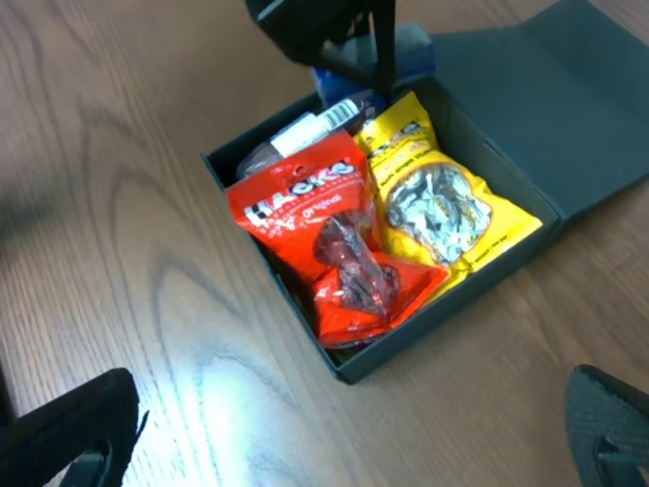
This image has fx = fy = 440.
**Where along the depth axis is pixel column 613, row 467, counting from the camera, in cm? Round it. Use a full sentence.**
From the viewpoint of this photo, pixel column 613, row 467 is 7 cm away.

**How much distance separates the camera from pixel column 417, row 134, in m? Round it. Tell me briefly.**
The depth of pixel column 417, row 134 is 0.35 m.

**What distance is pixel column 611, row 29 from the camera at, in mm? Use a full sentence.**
From the viewpoint of this photo, pixel column 611, row 29 is 426 mm away.

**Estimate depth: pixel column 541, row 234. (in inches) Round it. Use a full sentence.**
Relative to the camera, pixel column 541, row 234 sits at a depth of 12 in.

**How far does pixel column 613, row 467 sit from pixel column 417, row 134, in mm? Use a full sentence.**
The vector from pixel column 417, row 134 to pixel column 613, row 467 has a length of 305 mm.

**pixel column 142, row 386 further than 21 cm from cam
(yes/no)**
yes

